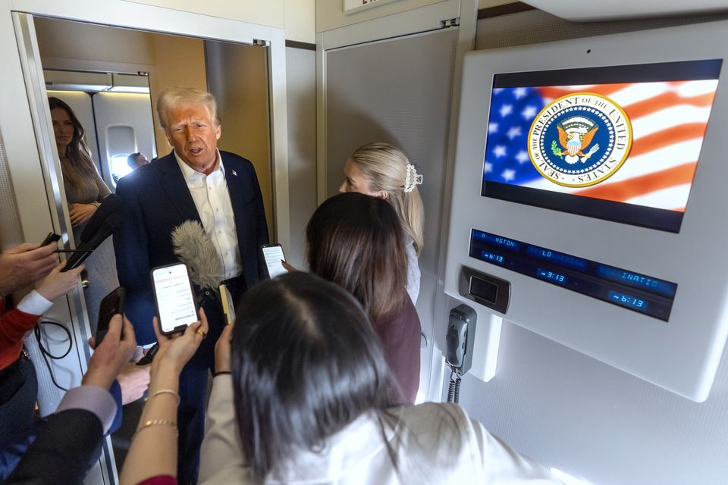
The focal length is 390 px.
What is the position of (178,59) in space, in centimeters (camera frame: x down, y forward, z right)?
(-67, 142, -68)

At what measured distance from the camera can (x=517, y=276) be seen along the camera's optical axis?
96 centimetres

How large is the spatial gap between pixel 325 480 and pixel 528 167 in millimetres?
764

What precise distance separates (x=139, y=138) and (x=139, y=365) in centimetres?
79

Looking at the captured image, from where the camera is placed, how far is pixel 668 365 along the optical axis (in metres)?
0.75

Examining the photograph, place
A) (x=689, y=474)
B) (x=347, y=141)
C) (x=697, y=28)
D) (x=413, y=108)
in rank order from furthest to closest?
(x=347, y=141) > (x=413, y=108) > (x=689, y=474) > (x=697, y=28)

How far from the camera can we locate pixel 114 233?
1.36 meters

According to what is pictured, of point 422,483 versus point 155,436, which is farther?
point 155,436

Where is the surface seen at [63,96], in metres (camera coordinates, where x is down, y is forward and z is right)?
(-0.47, 1.24, -0.96)

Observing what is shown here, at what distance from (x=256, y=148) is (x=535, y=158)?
3.97 feet

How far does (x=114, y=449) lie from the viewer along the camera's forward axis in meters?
1.75

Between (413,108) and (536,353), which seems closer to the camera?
(536,353)

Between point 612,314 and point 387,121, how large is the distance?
1001 mm

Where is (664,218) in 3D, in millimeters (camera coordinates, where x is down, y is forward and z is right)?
(-45, 725, 562)

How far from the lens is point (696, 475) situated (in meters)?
0.89

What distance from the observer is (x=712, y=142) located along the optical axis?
2.15 feet

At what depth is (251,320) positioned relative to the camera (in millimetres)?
570

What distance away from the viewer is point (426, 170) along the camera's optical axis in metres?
1.37

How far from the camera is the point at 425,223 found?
1415 millimetres

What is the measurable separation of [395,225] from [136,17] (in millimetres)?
1167

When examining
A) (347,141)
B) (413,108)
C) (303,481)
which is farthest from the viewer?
(347,141)

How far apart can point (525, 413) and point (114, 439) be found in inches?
70.9

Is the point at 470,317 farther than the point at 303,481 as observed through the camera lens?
Yes
